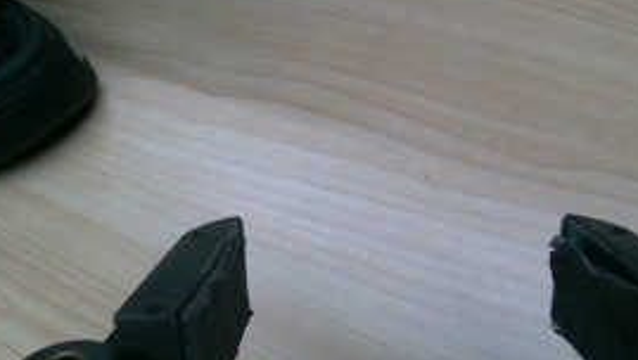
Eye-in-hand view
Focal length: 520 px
Operator: Looking at this photo, is point (416,119) farther from the camera than point (520,344)? Write 1 for yes and 0 for no.
Robot: 1
Operator: How far are point (188,216) and point (129,207) from each other?
Robot: 23 mm.
Operator: What distance is point (205,145) from the camera at?
Robot: 205 mm.
Operator: How far is point (129,207) from me, looking through this camera?
Robot: 191 mm.
Operator: Camera distance of point (330,50)?
Robot: 231 mm.
Operator: Looking at this photo, what's the depth of point (103,67)?
Robot: 239 mm.
